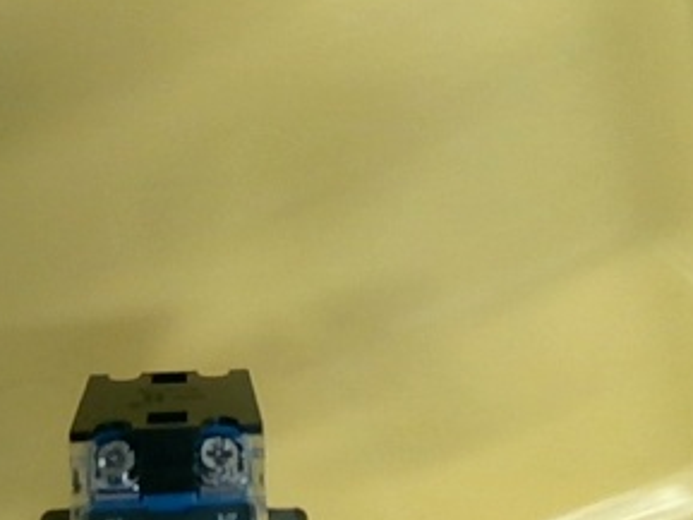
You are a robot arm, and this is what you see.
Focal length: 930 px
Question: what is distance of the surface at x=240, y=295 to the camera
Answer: That's 0.212 metres.

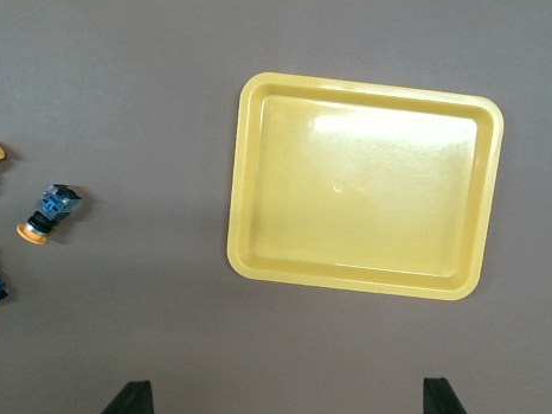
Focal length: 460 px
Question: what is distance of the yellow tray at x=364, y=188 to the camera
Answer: That's 0.603 metres.

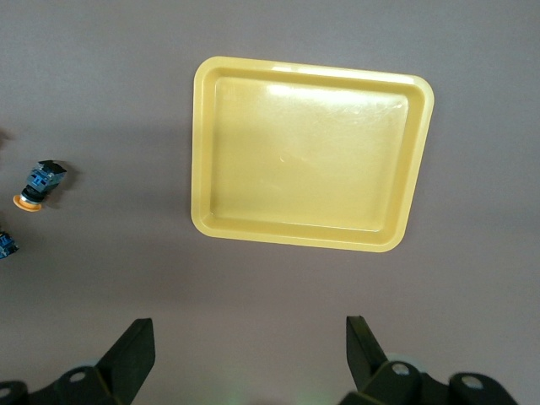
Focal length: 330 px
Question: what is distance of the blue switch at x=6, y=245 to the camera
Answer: That's 0.543 metres.

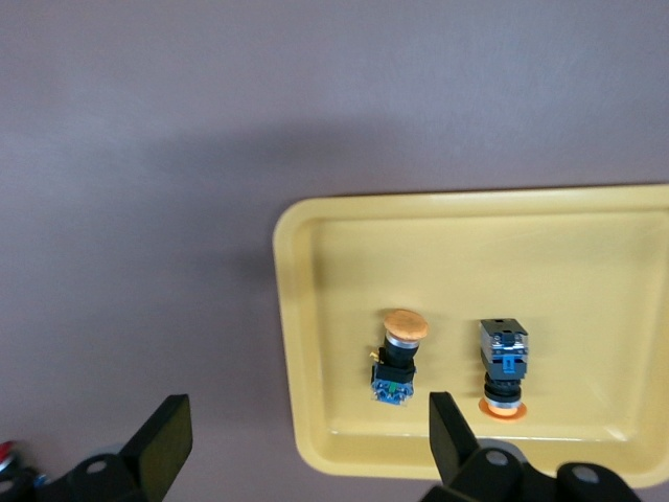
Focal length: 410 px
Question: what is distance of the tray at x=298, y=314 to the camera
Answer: That's 0.344 metres.

